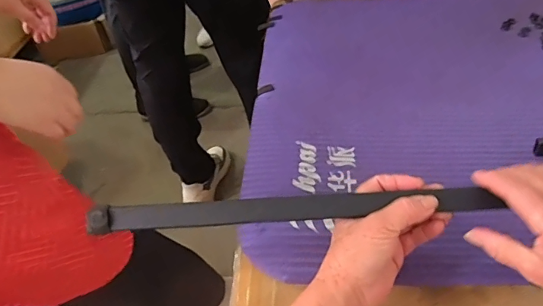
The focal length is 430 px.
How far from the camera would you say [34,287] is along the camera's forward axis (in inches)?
24.35

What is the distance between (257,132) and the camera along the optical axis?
545 mm

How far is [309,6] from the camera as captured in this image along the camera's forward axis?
80.2 cm

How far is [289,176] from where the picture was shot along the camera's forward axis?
1.560ft

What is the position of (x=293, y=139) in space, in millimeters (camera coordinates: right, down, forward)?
(28, -16, 523)

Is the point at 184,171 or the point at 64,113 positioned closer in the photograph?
the point at 64,113

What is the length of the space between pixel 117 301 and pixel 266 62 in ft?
1.88

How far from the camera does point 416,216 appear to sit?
13.06 inches

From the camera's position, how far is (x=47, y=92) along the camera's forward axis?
1.630ft

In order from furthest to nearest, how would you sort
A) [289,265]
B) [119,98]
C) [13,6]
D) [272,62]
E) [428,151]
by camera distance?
1. [119,98]
2. [13,6]
3. [272,62]
4. [428,151]
5. [289,265]

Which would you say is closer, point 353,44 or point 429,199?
point 429,199

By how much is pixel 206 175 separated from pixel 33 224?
0.81 metres

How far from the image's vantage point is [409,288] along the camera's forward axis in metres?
0.38

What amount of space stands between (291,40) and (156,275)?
56.9cm

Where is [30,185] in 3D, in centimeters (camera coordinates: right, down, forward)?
(-28.2, 3.7, 53.9)

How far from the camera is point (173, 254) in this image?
95.5 centimetres

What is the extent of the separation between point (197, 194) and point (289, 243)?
0.95 metres

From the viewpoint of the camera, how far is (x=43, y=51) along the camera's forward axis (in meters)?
2.25

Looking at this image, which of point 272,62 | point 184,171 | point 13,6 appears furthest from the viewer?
point 184,171

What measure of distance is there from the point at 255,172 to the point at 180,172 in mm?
826

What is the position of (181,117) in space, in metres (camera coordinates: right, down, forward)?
(-0.238, -0.097, 1.190)

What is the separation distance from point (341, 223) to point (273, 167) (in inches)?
6.08

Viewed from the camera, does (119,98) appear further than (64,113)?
Yes
